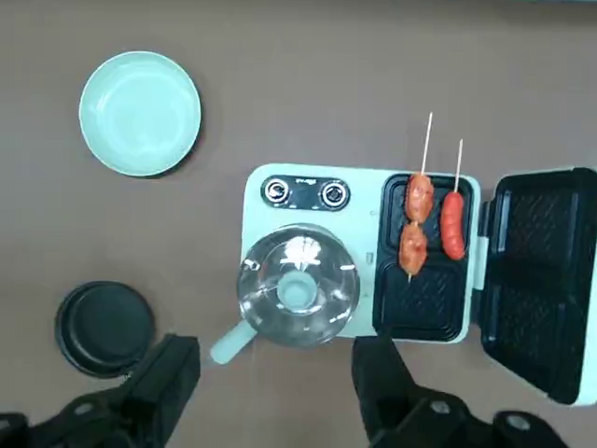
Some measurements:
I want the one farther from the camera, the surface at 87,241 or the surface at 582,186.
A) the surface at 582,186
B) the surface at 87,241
B
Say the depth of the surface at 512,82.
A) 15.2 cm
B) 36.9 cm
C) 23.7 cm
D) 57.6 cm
D
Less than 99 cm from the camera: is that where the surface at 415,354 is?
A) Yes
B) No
A
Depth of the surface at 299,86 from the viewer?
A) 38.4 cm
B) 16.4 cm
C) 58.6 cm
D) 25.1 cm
C
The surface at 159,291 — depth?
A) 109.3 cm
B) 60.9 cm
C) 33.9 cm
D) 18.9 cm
B
